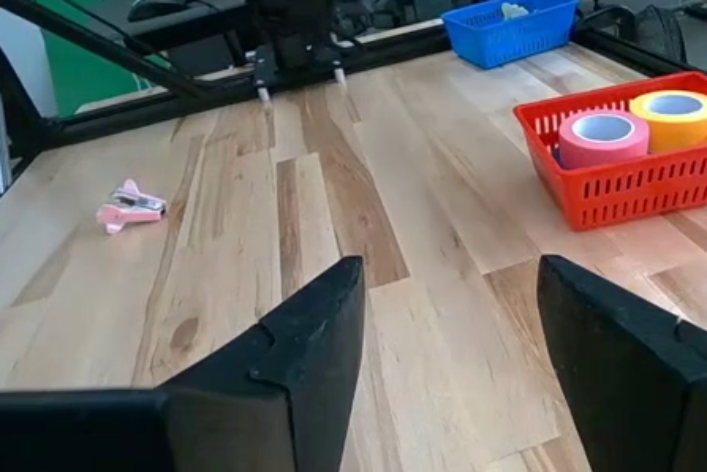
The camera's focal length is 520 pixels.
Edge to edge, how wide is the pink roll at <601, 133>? about 0.058 meters
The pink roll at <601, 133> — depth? about 0.364 meters
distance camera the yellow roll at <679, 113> about 0.374 meters
